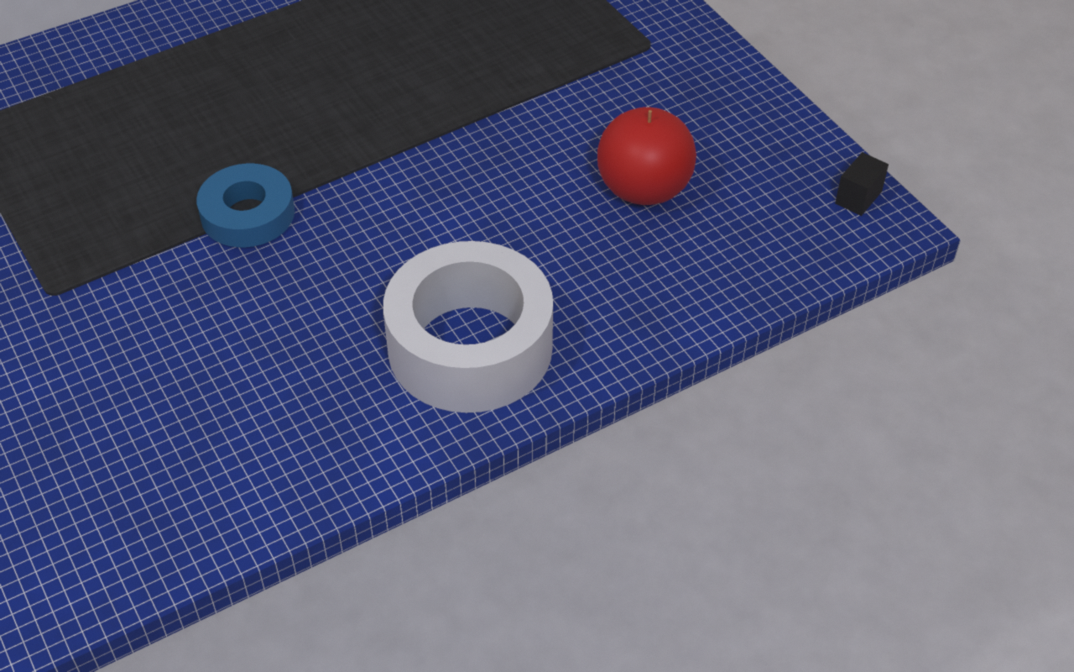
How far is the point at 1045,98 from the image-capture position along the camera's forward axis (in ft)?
7.775

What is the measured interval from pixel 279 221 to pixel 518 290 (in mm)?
204

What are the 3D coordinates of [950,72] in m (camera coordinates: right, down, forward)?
(0.671, -0.427, 2.411)

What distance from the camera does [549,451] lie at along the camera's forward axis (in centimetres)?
101.8

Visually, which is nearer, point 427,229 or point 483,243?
point 483,243

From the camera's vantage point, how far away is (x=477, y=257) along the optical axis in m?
1.040

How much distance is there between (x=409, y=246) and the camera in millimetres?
1114

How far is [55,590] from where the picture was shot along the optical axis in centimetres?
92.1

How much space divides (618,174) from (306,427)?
0.982ft

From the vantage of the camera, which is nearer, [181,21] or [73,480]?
[73,480]

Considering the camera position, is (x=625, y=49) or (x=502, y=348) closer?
(x=502, y=348)

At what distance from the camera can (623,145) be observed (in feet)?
3.599

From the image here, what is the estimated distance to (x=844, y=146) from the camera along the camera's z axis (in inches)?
46.72

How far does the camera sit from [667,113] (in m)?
1.115

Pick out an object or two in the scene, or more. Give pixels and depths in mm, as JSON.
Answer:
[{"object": "block", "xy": [861, 183], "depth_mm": 1117}]

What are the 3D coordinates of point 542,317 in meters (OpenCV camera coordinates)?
(0.004, -0.012, 1.004)

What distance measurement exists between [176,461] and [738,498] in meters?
1.020

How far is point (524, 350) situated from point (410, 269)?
108mm
